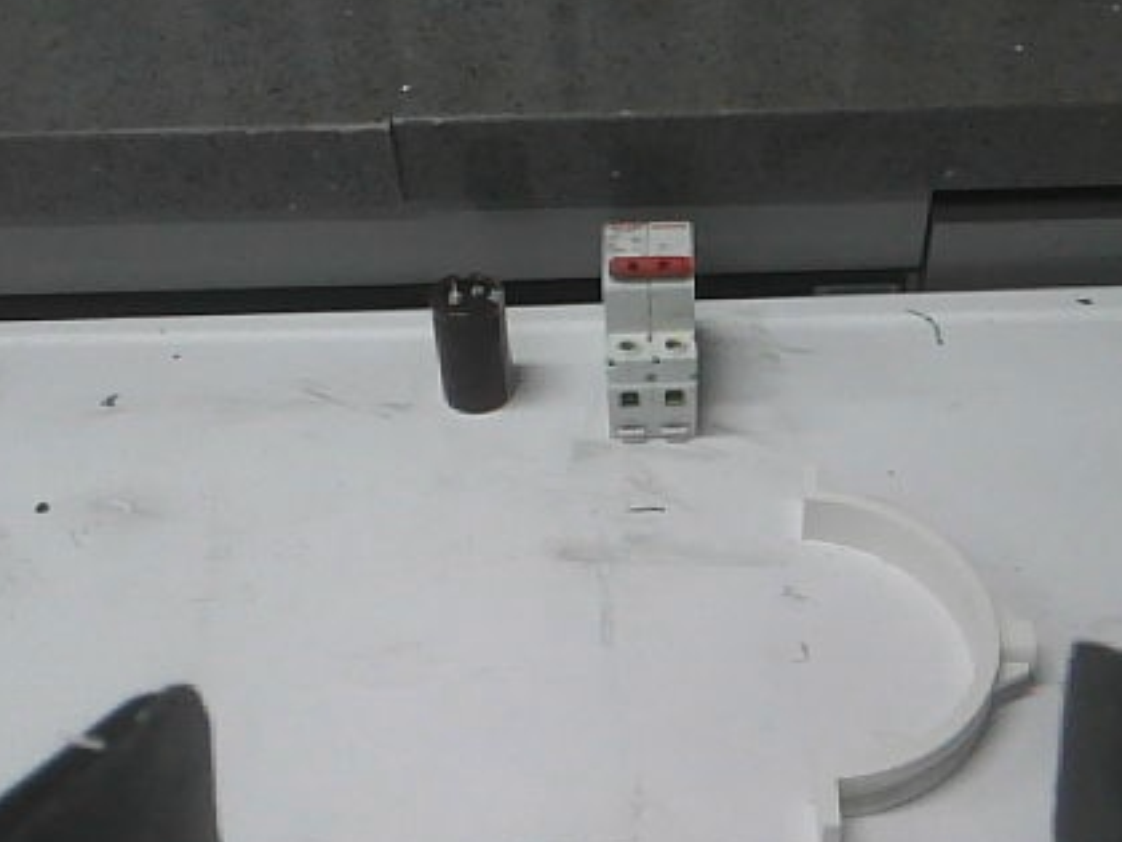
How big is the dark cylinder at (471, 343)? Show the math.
Actual span ≈ 5.7 cm
Opposite edges: (465, 277), (479, 413)
Apparent span = sqrt((479 - 465)^2 + (413 - 277)^2) = 137 px
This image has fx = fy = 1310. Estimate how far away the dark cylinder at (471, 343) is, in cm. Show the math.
Distance from the camera = focal length * actual span / apparent span = 1310 * 5.7 / 137 = 54.5 cm
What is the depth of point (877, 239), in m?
0.584
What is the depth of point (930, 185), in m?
0.544
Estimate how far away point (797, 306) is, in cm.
58.7
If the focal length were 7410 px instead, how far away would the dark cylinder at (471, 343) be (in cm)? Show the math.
Distance from the camera = focal length * actual span / apparent span = 7410 * 5.7 / 137 = 308.3 cm
